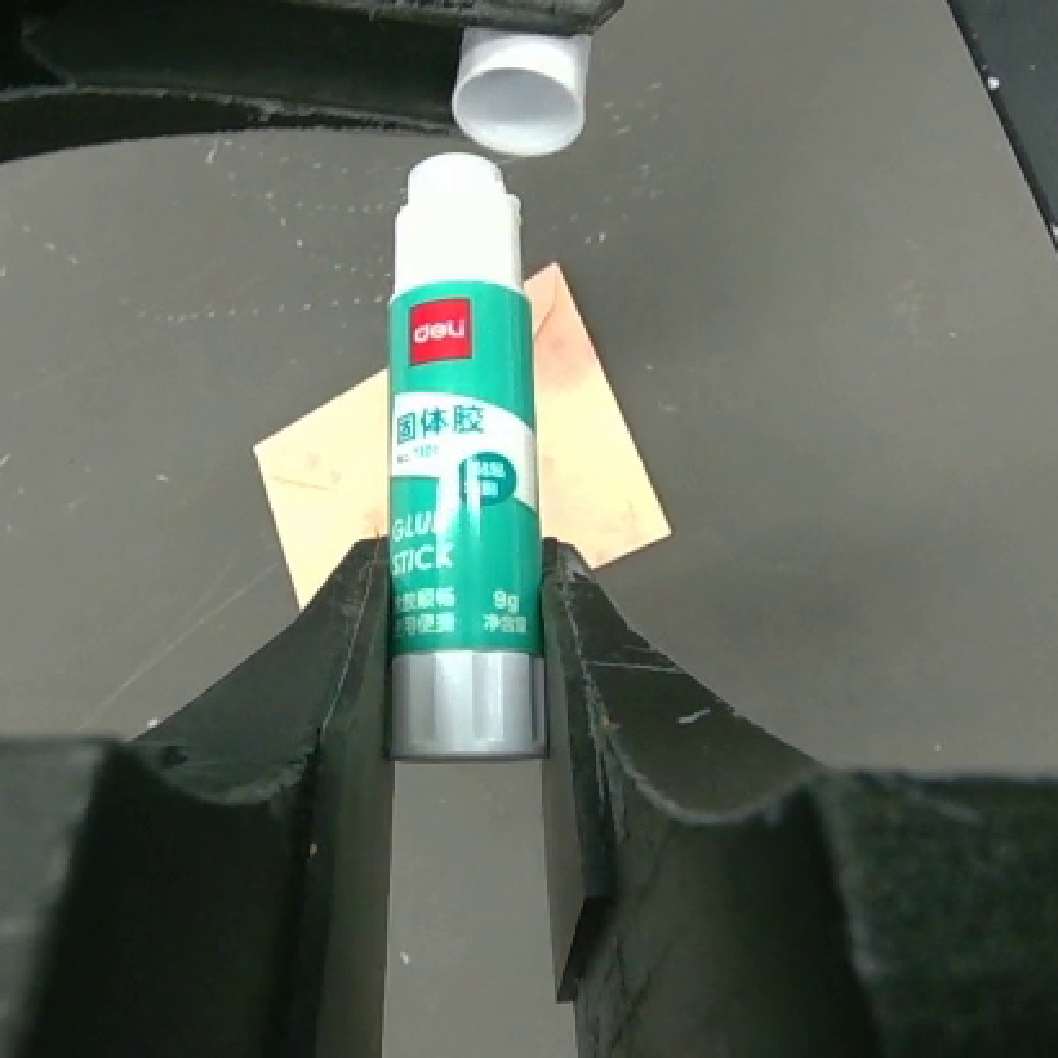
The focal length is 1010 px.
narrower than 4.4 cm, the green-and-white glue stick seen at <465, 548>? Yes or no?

Yes.

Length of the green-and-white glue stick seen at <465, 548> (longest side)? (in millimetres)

80 mm.

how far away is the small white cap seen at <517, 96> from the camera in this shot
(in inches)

6.1 in.

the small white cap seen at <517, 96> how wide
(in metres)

0.020 m.

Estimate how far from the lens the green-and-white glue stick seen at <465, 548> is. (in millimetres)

121 mm.

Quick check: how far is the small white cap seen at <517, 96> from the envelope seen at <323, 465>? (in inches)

11.5 in.

